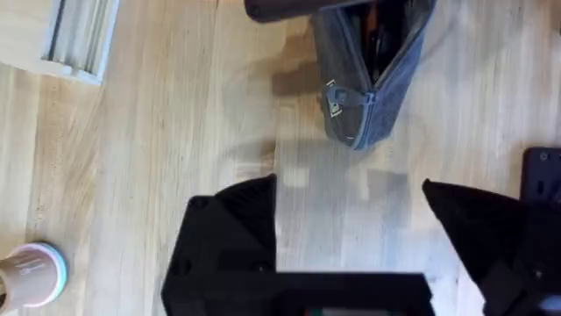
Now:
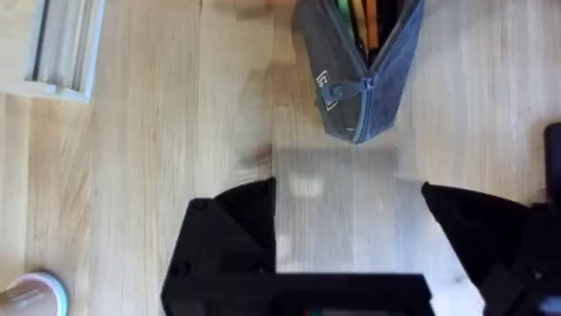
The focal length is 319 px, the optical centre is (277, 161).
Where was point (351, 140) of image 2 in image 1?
[350, 146]
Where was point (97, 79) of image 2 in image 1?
[110, 62]
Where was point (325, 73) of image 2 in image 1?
[333, 82]
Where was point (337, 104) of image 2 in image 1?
[341, 112]
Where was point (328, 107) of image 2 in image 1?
[332, 114]
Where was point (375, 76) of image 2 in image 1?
[378, 93]
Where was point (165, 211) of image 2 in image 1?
[168, 196]
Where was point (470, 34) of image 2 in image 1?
[467, 57]
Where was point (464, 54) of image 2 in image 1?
[460, 76]
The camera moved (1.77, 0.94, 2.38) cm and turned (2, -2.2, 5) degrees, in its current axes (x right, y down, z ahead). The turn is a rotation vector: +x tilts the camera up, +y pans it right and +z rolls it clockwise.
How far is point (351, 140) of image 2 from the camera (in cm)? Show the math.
Match in image 1: (350, 146)
Lens distortion: small
With the camera's turn undone = (350, 146) rotated by (-2, 2.2, -5) degrees = (362, 150)
Disparity in x = 362 - 351 = 11 px
Pixels from centre = 362 - 277 = 85 px
Depth = (focal length * move right - pixels from centre * move ahead) / disparity = (319 * 1.77 - 85 * 2.38) / 11 = (564.63 - 202.3) / 11 = 362.33 / 11 = 32.9 cm
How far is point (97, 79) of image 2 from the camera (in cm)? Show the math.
Match in image 1: (110, 62)
Lens distortion: small
With the camera's turn undone = (110, 62) rotated by (-2, 2.2, -5) degrees = (120, 90)
Disparity in x = 120 - 97 = 23 px
Pixels from centre = 120 - 277 = -157 px
Depth = (focal length * move right - pixels from centre * move ahead) / disparity = (319 * 1.77 - (-157) * 2.38) / 23 = (564.63 - (-373.66)) / 23 = 938.29 / 23 = 40.8 cm
